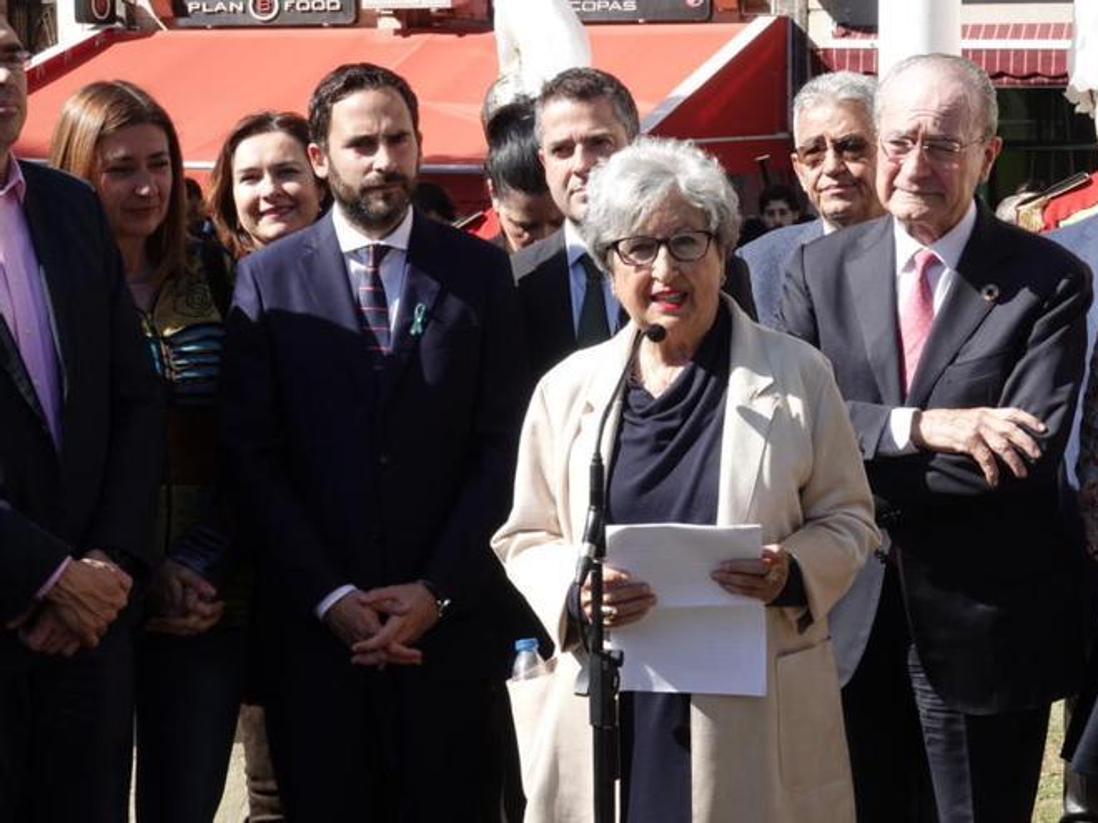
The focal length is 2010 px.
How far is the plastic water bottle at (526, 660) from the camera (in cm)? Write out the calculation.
Edge pixels: (528, 638), (528, 680)
Real size ≈ 9.3 cm
Size in the image = 680 − 638 = 42 px
Depth = focal length × real size ÷ size in the image = 2010 × 9.3 ÷ 42 = 445.1 cm
